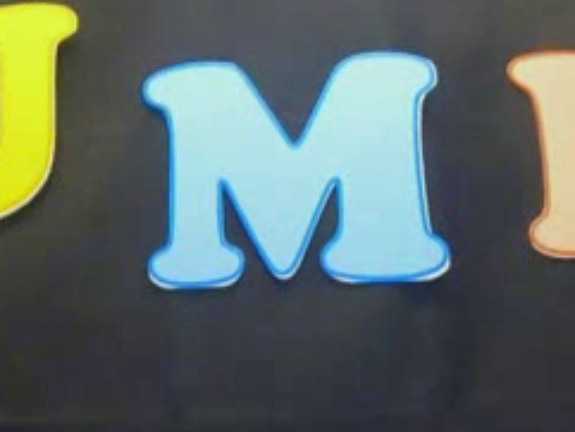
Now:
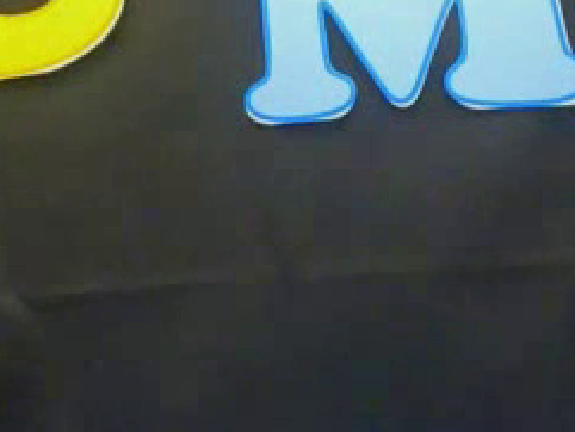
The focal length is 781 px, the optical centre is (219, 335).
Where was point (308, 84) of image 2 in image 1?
[204, 254]
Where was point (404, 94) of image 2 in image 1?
[285, 267]
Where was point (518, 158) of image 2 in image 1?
[380, 324]
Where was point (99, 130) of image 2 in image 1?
[20, 281]
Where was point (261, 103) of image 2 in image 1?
[162, 269]
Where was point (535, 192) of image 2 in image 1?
[393, 350]
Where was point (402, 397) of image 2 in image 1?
out of view
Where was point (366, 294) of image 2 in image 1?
out of view
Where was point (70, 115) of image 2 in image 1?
out of view
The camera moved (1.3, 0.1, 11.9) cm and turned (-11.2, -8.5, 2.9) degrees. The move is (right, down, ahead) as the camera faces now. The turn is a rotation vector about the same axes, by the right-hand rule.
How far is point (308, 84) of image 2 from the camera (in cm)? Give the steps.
Same point in image 1: (204, 254)
Lens distortion: too large to triangulate
Estimated depth: about 76.4 cm
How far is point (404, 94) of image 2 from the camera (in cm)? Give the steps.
Same point in image 1: (285, 267)
Lens distortion: too large to triangulate
Estimated depth: about 74.2 cm
